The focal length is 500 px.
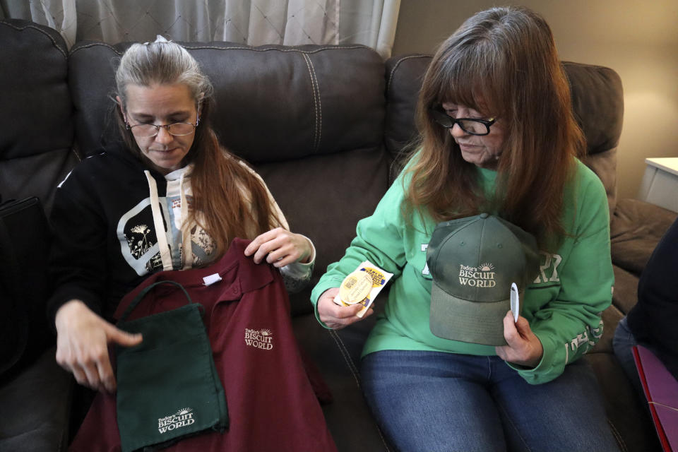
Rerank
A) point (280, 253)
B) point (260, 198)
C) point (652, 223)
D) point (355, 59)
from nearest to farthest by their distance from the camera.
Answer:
1. point (280, 253)
2. point (260, 198)
3. point (355, 59)
4. point (652, 223)

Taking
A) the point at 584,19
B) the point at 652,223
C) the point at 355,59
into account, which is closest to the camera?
the point at 355,59

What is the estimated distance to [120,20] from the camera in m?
1.69

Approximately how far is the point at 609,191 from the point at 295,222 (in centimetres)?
142

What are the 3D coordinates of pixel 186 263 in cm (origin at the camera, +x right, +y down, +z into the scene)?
(-38, 9, 125)

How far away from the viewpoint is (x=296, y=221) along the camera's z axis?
5.48ft

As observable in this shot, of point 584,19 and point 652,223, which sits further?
point 584,19

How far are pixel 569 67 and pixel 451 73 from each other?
50.9 inches

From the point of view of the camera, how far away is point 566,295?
45.8 inches

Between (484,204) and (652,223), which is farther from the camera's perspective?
(652,223)

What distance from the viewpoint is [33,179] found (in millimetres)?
1370

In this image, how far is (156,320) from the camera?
1036 millimetres

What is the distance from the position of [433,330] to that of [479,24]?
2.06 feet

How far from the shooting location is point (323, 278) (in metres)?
1.21

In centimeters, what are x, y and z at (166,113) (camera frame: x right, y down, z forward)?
(-39, -26, 113)

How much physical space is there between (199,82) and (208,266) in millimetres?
447

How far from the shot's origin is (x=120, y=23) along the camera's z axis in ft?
5.55

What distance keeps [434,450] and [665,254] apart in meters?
0.77

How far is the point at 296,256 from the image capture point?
1.16m

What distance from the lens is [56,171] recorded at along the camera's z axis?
1396mm

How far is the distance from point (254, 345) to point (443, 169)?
1.86 ft

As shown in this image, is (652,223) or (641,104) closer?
(652,223)

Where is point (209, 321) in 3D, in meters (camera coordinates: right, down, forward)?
(-0.29, 0.21, 1.10)
